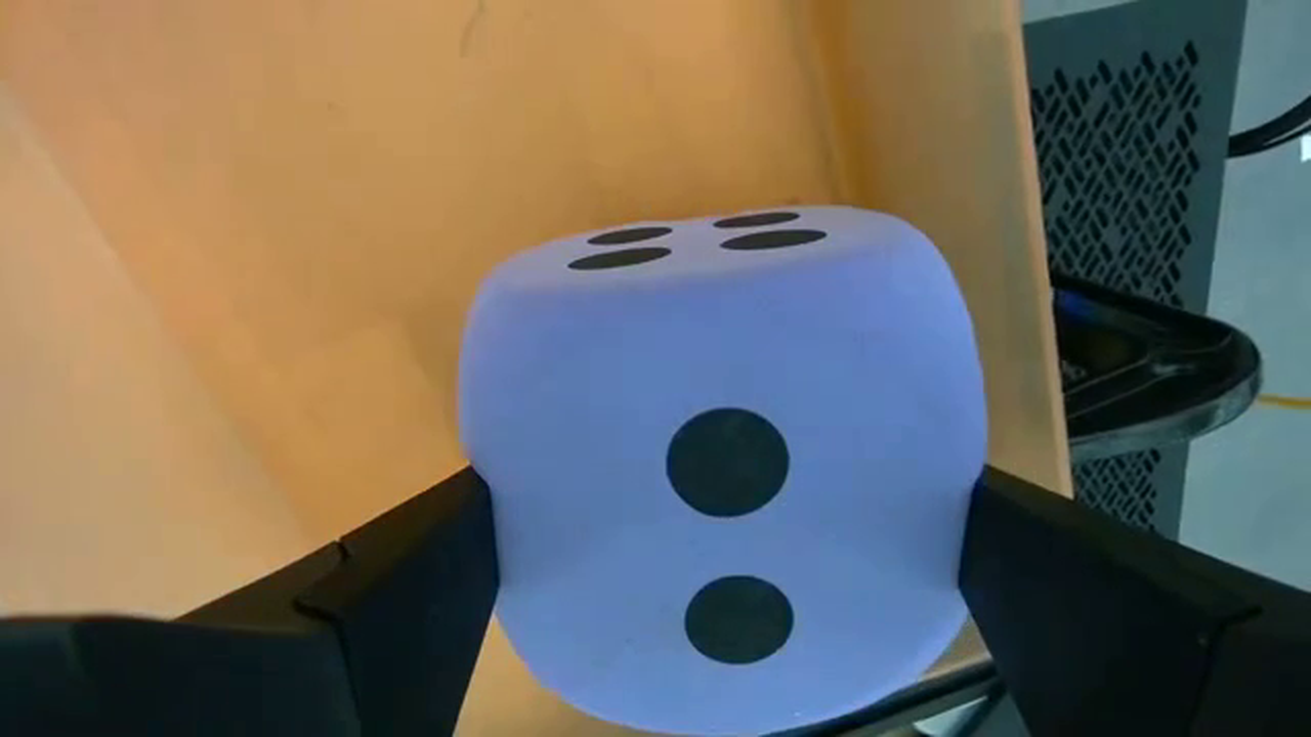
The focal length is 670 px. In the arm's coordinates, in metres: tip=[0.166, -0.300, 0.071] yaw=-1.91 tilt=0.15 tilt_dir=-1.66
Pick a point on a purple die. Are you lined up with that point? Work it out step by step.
Purple die: pixel (715, 492)
Where the gripper would land: (722, 485)
Gap right in the image: about -0.005 m
Gap up in the image: about 0.008 m
Image right, in the arm's axes = (cos(yaw), sin(yaw)) = (cos(-1.91), sin(-1.91)) = (-0.333, -0.943)
Image up, in the arm's axes = (-sin(yaw), cos(yaw)) = (0.943, -0.333)
Move = gap right * image right + gap up * image up = -0.005 * (-0.333, -0.943) + 0.008 * (0.943, -0.333) = (0.009, 0.002) m
Target = tip + move = (0.166, -0.300) + (0.009, 0.002) = (0.175, -0.298) m
Distance to move = sqrt(0.009^2 + 0.002^2) = 0.009 m
Lined up (within 0.02 m)? 0.009 < 0.02, so yes
